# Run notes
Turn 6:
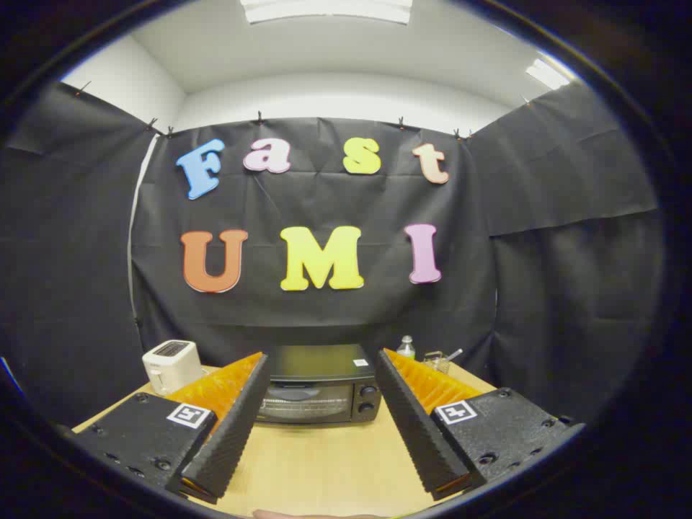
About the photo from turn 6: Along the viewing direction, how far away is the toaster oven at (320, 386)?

409 mm from the camera.

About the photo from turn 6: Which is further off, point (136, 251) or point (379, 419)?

Point (136, 251) is further.

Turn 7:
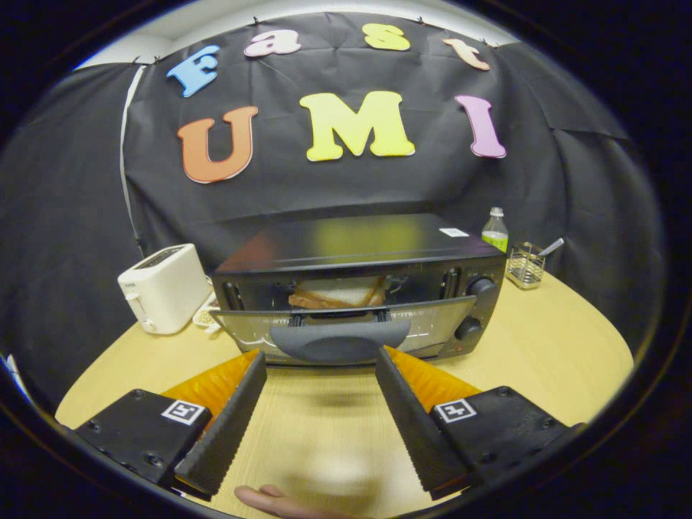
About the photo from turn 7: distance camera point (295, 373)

296 mm.

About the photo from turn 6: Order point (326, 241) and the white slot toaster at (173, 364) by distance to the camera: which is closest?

The white slot toaster at (173, 364).

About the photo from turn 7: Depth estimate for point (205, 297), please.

It's about 497 mm away.

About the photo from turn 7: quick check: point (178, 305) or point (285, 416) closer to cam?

Point (285, 416).

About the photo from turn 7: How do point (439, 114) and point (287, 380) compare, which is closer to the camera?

Point (287, 380), by the look of it.

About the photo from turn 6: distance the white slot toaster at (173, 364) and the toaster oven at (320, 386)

Looks like 410 mm.

